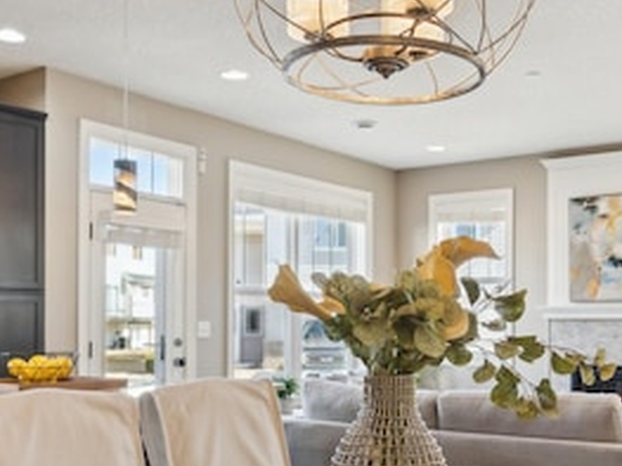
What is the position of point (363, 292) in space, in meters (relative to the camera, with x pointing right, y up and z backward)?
(0.09, -0.11, -1.47)

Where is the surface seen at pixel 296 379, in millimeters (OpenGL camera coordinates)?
(-112, -1244, -6982)

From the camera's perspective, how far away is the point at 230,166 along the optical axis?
6593mm

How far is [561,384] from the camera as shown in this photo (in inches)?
277

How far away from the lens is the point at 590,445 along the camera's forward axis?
3.39 metres

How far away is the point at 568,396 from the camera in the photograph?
365 cm

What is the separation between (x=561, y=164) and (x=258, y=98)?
9.54ft

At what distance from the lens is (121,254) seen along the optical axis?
580 centimetres

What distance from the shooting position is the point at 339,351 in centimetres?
757

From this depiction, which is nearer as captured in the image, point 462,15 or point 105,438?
point 105,438

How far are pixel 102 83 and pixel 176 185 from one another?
32.9 inches

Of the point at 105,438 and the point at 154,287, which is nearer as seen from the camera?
the point at 105,438

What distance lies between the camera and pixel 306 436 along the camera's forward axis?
4238mm

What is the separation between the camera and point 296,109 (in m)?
6.28

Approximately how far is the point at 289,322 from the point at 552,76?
3082mm

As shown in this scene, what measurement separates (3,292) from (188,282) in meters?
1.39

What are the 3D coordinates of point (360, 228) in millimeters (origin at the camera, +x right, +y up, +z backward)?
(487, 32, -7989)

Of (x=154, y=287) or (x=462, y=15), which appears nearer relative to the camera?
(x=462, y=15)

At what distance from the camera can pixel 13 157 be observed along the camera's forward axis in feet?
17.1

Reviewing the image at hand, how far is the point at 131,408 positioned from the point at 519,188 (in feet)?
20.2

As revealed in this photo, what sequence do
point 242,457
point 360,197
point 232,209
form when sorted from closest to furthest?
point 242,457, point 232,209, point 360,197

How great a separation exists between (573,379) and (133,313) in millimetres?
3646

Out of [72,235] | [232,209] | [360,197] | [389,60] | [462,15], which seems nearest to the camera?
[389,60]
